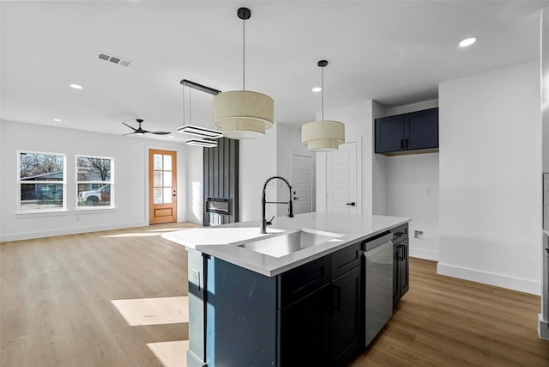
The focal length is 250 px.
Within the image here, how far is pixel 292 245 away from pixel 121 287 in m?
2.52

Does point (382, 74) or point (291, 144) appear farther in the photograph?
point (291, 144)

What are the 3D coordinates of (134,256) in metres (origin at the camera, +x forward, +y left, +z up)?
(4.59, 2.56, -1.33)

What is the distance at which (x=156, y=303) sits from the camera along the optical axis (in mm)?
2818

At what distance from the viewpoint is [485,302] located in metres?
2.80

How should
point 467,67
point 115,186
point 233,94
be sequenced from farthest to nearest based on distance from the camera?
point 115,186 → point 467,67 → point 233,94

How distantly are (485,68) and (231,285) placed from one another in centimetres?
407

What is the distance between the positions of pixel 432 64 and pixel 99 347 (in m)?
4.58

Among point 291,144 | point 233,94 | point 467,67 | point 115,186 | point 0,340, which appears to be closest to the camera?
point 233,94

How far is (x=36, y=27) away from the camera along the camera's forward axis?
2367 millimetres

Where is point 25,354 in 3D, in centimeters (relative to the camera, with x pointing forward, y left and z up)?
(198, 196, -134)

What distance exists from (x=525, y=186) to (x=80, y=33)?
17.3 ft

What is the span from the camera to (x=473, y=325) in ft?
7.73

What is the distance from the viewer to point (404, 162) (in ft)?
15.3

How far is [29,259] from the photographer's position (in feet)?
14.4

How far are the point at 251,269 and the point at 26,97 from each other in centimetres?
534

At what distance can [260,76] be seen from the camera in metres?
3.46

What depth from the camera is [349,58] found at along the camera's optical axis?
2.98 m

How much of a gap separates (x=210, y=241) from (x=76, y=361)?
142cm

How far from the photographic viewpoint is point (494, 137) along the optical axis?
10.9 feet

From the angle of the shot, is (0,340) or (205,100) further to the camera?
(205,100)

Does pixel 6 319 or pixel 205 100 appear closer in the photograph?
pixel 6 319

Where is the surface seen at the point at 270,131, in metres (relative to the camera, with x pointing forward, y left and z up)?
(5.98, 0.09, 1.25)
